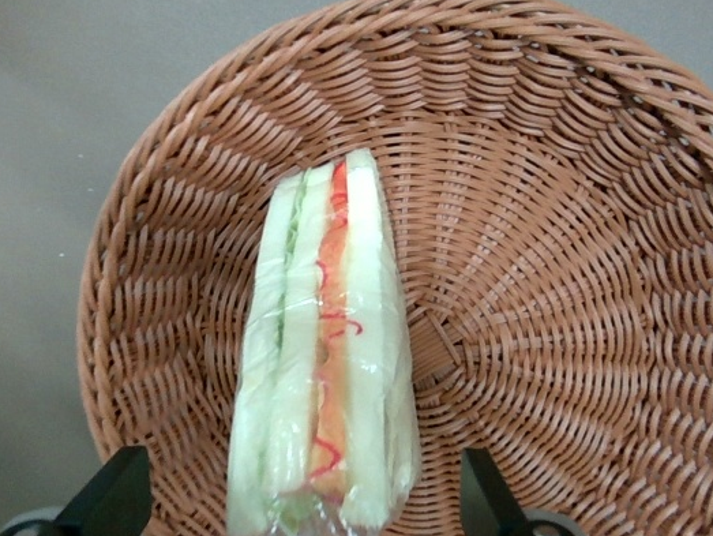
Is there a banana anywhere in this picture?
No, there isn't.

How far apart, point to point, are the reddish-brown wicker basket at [563, 225] and the sandwich at [325, 377]? A rough figure will do.
0.14 m

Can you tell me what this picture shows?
A plastic-wrapped sandwich with white bread and green and orange-red fillings lies in a brown wicker basket on a grey surface, with two dark gripper fingers at the bottom edge.

Camera-to-reddish-brown wicker basket at [563, 225] range? A rough figure will do.
0.24 m

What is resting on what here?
A wrapped sandwich is lying in a round woven basket.

what depth is the sandwich at [325, 377] at
A rough figure will do.
0.16 m

For the spot at pixel [89, 270] and the spot at pixel [237, 212], which is farther from the camera?
The spot at pixel [237, 212]

